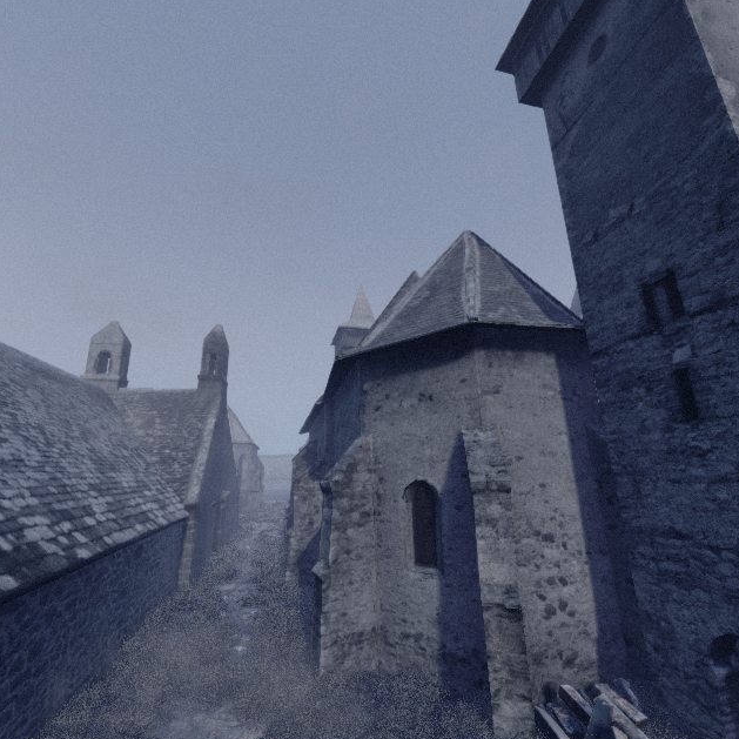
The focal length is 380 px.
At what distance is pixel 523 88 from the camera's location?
9.90 m

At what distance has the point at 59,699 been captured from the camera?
6.65 meters

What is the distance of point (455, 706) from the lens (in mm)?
6437

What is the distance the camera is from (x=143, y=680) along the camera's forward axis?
7503 millimetres

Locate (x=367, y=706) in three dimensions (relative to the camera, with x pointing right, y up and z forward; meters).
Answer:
(-0.04, -6.40, 7.12)

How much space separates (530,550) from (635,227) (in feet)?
21.2

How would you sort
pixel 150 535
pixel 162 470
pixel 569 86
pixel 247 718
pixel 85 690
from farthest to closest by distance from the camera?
pixel 162 470 → pixel 150 535 → pixel 569 86 → pixel 85 690 → pixel 247 718

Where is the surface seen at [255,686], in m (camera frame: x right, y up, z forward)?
(-2.31, -6.45, 7.64)

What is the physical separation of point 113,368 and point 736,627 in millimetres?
25606

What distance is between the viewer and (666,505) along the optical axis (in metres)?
6.22

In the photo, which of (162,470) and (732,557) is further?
(162,470)

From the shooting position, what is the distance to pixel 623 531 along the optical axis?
7493mm

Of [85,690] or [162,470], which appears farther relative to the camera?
[162,470]

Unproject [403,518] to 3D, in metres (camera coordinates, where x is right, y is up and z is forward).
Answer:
(0.79, -3.45, 8.67)

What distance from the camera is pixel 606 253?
7585 mm

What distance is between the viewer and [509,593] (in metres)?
6.12

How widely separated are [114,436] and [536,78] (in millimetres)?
18453

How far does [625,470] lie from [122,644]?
12.1m

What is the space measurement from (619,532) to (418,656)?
15.8 ft

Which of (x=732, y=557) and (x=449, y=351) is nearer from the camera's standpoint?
(x=732, y=557)

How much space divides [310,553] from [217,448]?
347 inches

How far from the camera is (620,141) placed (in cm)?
734

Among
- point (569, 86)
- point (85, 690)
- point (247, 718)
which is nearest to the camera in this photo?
point (247, 718)
